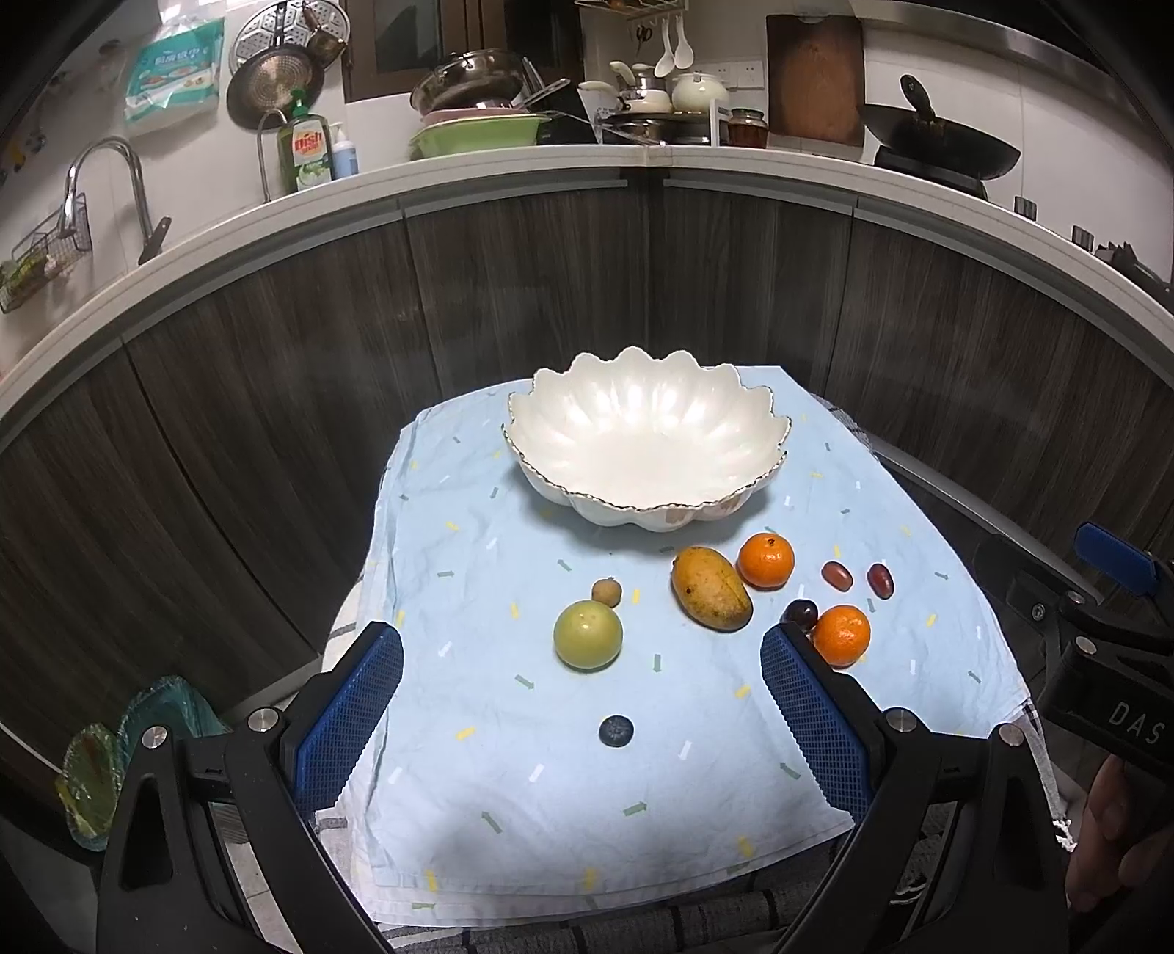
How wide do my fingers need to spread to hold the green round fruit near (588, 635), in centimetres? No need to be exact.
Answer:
5
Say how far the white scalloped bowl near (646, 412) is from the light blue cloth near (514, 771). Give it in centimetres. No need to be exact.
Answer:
41
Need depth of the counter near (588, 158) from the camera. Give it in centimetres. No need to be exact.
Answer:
55
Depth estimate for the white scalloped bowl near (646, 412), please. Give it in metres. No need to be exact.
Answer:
0.53
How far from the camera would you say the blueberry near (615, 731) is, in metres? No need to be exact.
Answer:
0.25
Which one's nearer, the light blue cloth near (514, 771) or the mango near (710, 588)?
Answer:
light blue cloth
